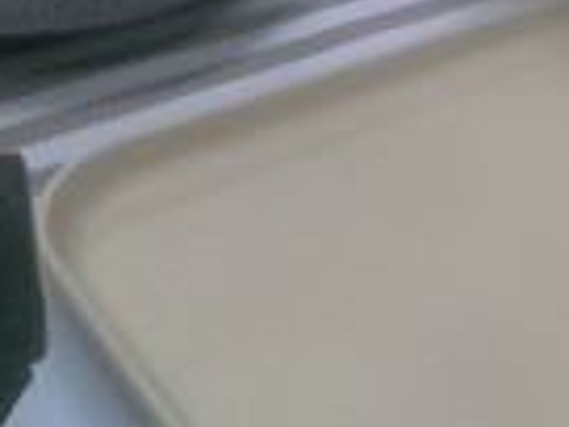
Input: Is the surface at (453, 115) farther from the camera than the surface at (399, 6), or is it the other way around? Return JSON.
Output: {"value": "surface at (399, 6)"}
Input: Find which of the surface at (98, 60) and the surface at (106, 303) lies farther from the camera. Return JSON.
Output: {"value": "surface at (98, 60)"}
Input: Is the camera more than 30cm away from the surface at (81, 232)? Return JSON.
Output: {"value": false}
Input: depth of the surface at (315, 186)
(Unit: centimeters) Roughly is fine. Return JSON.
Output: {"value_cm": 24}
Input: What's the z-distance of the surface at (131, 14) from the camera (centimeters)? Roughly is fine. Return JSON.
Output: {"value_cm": 28}
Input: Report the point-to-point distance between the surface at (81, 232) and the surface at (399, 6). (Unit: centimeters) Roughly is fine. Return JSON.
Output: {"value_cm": 16}
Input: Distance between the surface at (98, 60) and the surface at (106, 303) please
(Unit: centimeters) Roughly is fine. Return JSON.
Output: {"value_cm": 10}
